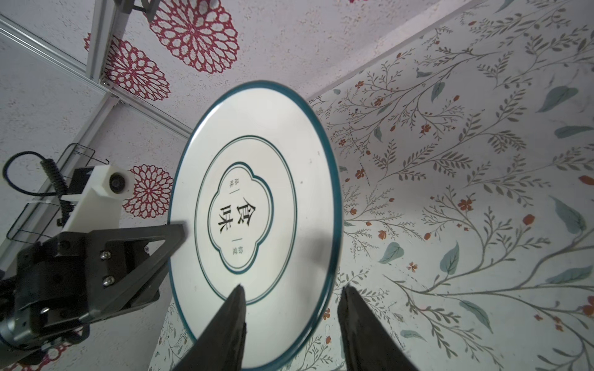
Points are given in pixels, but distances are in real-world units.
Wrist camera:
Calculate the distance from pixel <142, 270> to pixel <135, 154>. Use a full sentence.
The vector from pixel <142, 270> to pixel <135, 154> has a length of 26.3 inches.

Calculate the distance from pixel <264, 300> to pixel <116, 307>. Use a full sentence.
The vector from pixel <264, 300> to pixel <116, 307> has a length of 5.6 inches.

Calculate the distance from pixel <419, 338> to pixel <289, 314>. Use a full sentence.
The vector from pixel <419, 338> to pixel <289, 314> has a length of 7.8 inches.

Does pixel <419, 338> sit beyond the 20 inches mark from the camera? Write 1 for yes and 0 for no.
0

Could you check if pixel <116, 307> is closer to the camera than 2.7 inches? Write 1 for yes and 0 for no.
0

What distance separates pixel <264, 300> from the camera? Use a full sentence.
Looking through the camera, pixel <264, 300> is about 4.9 inches away.

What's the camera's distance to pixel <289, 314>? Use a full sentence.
The range from the camera to pixel <289, 314> is 4.3 inches.

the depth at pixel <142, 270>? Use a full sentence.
The distance between the lens and pixel <142, 270> is 7.0 inches.

